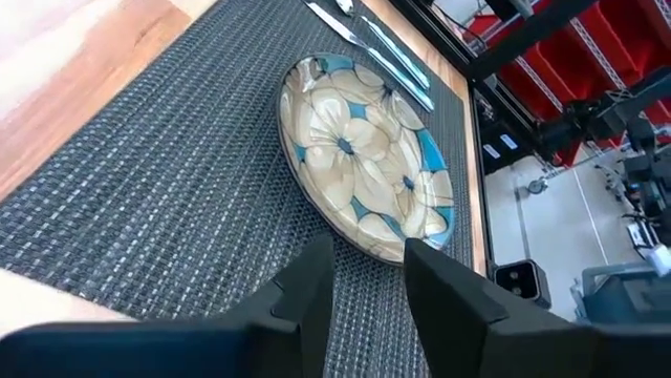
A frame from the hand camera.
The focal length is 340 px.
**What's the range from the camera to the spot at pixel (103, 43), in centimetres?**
21.6 cm

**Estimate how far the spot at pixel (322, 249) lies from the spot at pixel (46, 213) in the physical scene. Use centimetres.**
15.2 cm

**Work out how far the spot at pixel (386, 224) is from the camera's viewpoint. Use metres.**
0.297 m

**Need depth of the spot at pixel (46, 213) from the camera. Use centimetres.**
16.2 cm

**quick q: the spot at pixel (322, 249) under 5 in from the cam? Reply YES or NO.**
YES

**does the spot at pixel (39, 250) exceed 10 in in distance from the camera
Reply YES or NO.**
NO

